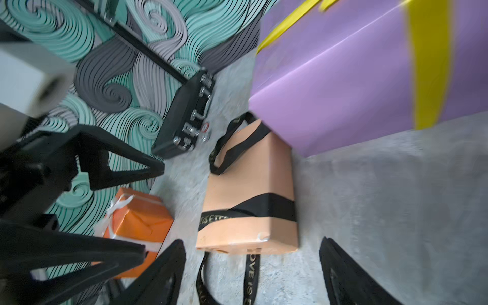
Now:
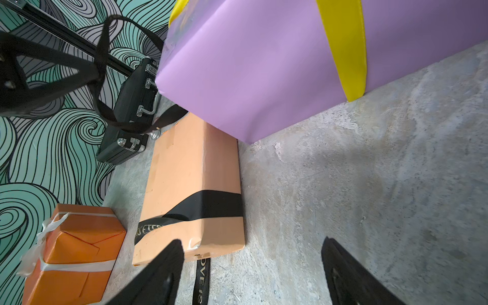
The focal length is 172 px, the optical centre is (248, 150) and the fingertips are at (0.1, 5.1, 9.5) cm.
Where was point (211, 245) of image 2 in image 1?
[276, 242]
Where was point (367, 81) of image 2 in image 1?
[441, 114]
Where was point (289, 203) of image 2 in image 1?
[345, 216]
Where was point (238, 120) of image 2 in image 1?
[307, 136]
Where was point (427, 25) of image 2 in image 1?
out of view
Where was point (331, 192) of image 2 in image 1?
[392, 212]
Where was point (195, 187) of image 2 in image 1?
[262, 188]
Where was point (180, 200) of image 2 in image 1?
[246, 198]
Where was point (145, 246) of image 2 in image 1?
[210, 233]
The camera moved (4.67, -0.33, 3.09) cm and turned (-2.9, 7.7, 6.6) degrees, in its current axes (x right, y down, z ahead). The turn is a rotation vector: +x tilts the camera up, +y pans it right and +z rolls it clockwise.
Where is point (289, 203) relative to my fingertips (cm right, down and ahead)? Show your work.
In image 1: (345, 216)
Lens distortion: small
Without the rotation = (345, 216) rotated by (2.9, -7.7, -6.6) degrees = (321, 193)
Parallax in x = 321 - 289 = 32 px
Pixels from centre = 321 - 248 = 73 px
Depth = (focal length · move right - pixels from centre · move ahead) / parallax = (172 · 4.67 - 73 · 3.09) / 32 = (803.24 - 225.57) / 32 = 577.67 / 32 = 18.1 cm
Right of the camera ≈ 4.3 cm
Down from the camera ≈ 5.2 cm
From the fingertips = (right, down, depth) - fingertips = (4.3, 5.2, 18.1) - (0.1, 5.1, 9.5) = (4.2, 0.1, 8.6) cm
Between the fingers? no
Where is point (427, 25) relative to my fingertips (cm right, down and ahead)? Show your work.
In image 1: out of view, so can't triangulate
Depth ≈ 11.2 cm
Right of the camera ≈ 11.8 cm
Down from the camera ≈ -7.7 cm
From the fingertips = (right, down, depth) - fingertips = (11.8, -7.7, 11.2) - (0.1, 5.1, 9.5) = (11.7, -12.8, 1.7) cm
Between the fingers? no
